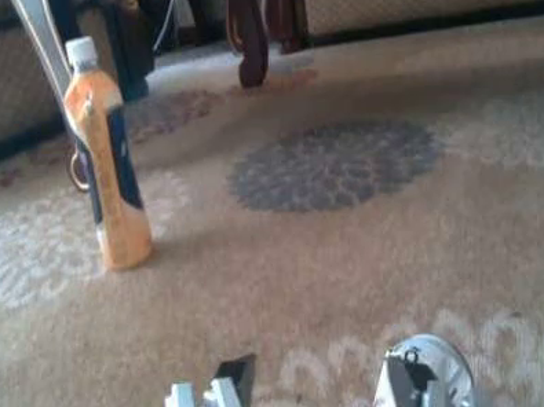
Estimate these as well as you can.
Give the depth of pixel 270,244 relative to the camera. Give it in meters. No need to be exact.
0.56 m.
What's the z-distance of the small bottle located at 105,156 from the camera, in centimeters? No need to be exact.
55 cm.
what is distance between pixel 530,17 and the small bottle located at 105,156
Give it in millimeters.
1488 mm.
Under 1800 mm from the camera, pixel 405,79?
Yes.
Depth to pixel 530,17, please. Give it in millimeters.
1481 mm.
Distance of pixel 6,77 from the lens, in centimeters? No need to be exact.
125 cm.
